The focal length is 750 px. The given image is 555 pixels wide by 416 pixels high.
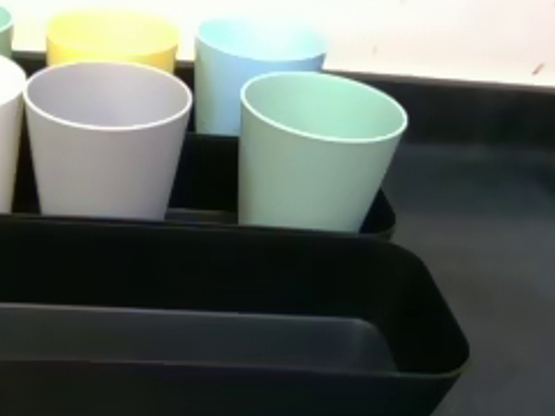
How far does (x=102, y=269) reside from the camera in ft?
1.079

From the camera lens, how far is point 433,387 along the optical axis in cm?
28.3

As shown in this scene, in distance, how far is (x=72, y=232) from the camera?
318mm

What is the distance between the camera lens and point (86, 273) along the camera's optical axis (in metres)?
0.329

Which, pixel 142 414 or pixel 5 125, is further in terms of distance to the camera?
pixel 5 125

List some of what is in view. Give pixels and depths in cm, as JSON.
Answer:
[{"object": "empty black tray", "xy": [107, 331], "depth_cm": 32.6}]

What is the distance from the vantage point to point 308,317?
356 millimetres

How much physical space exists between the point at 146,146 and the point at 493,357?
0.603 feet

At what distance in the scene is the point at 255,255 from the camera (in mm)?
338

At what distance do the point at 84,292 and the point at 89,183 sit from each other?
5.0 cm

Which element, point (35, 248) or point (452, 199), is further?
point (452, 199)

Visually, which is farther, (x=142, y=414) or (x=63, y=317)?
(x=63, y=317)

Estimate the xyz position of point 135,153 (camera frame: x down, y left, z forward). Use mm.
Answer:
(-24, 63, 323)

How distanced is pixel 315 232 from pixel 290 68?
0.360 ft

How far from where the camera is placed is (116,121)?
0.378m

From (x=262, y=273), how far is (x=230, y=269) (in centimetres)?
1.5

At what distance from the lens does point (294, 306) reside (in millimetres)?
354

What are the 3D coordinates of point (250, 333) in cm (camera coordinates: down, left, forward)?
(5.7, 1.3, 34.2)
